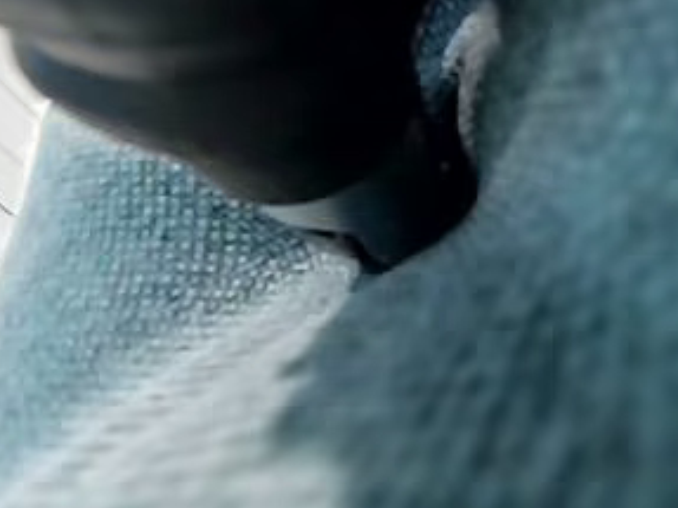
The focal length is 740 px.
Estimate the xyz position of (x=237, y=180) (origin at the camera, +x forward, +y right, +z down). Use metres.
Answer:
(0.067, -0.009, -0.007)

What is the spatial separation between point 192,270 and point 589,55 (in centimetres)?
4.7

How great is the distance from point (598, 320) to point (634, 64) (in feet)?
0.065

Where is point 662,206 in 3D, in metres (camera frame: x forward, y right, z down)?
(0.051, 0.023, -0.003)

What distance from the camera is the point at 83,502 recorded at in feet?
0.219

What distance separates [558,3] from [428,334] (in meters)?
0.031

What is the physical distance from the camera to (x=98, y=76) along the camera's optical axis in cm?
5.8

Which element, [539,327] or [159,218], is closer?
[539,327]

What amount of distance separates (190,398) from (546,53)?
4.5 cm

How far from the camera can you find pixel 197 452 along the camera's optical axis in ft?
0.215

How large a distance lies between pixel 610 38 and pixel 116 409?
0.182 ft

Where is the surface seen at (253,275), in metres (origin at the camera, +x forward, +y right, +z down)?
(0.083, -0.009, 0.002)

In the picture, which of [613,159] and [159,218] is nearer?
[613,159]

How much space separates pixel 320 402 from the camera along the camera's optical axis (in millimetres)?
63

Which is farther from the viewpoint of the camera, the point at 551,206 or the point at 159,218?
the point at 159,218

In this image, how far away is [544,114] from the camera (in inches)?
2.41

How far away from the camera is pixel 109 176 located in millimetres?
90

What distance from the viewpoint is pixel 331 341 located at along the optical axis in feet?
0.224

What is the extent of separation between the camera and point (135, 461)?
67mm

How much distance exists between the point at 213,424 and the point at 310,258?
2.2 cm

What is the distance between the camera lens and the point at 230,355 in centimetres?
7.4
